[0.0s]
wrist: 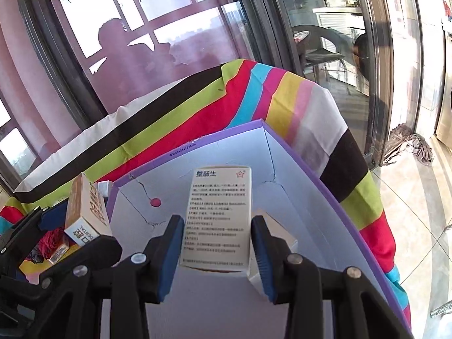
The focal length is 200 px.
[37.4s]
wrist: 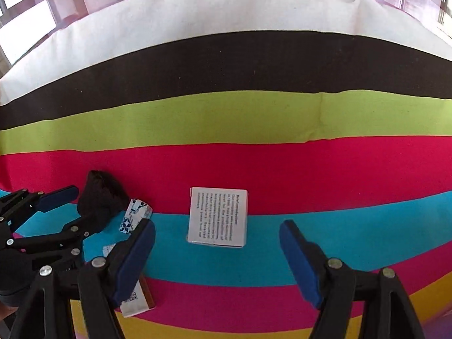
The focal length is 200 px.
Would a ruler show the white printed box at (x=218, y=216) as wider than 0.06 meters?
No
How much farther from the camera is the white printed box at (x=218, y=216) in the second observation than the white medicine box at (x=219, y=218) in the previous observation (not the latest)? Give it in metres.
0.024 meters
